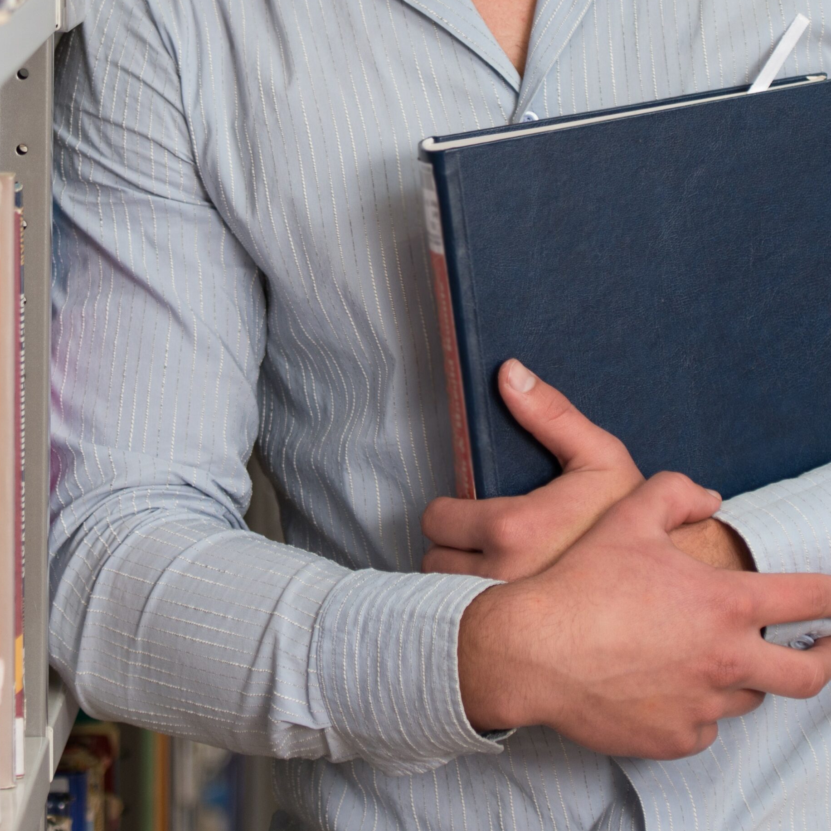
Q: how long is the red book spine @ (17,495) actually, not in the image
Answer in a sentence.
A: That's around 0.260 metres.
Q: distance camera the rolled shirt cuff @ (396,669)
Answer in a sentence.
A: I'd say 0.909 metres.
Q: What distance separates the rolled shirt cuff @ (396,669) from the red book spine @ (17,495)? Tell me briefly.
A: Approximately 0.198 metres.
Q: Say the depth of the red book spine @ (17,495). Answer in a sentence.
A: I'd say 0.852 metres.
